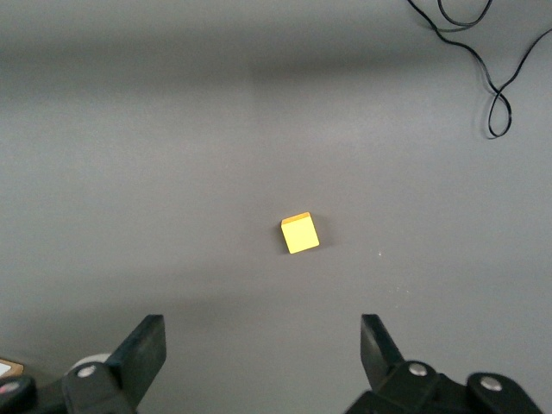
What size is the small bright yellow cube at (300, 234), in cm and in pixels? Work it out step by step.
Actual span ≈ 5.8 cm
Endpoints: (294, 216), (305, 249)
Span in the image = √((305 - 294)² + (249 - 216)²) = 35 px
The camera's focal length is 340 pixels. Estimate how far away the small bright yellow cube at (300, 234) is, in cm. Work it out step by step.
Distance = focal length × actual span / span in the image = 340 × 5.8 / 35 = 56.3 cm
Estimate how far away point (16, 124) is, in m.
0.579
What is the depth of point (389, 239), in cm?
59.1
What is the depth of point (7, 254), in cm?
61.0
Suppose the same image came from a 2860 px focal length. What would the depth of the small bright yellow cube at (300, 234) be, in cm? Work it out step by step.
Distance = focal length × actual span / span in the image = 2860 × 5.8 / 35 = 473.9 cm
